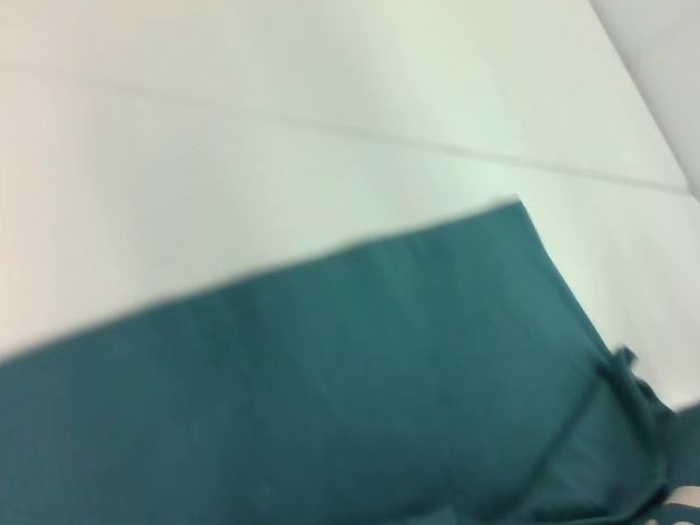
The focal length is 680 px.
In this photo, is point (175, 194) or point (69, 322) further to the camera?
point (175, 194)

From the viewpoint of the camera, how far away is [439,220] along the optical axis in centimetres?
51.6

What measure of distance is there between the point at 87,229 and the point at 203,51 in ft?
0.55

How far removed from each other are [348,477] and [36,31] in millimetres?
297

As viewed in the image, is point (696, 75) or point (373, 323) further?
point (696, 75)

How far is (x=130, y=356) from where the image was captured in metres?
0.32

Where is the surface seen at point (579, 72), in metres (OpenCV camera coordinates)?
(0.280, -0.232, 0.840)

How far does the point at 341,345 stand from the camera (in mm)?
396

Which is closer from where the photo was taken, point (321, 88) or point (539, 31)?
point (321, 88)

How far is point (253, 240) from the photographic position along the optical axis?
0.40 m

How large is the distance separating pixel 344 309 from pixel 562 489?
190mm

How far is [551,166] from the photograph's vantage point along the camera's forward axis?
0.67 m

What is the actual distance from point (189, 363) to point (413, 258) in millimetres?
195

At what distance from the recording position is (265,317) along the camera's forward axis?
14.70 inches

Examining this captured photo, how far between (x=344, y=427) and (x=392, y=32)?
15.14 inches

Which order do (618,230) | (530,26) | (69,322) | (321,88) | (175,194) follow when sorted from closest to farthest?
1. (69,322)
2. (175,194)
3. (321,88)
4. (618,230)
5. (530,26)

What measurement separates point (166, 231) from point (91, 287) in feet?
0.17

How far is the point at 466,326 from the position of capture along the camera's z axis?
1.552 feet

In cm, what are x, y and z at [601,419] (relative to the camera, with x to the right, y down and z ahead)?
(18.8, 11.8, 51.2)

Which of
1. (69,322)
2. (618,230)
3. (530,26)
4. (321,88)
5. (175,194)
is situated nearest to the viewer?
(69,322)

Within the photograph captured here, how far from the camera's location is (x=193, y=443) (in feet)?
1.03

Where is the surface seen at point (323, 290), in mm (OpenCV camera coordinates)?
(-16, 17, 409)

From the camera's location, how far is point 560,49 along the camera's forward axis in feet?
2.76
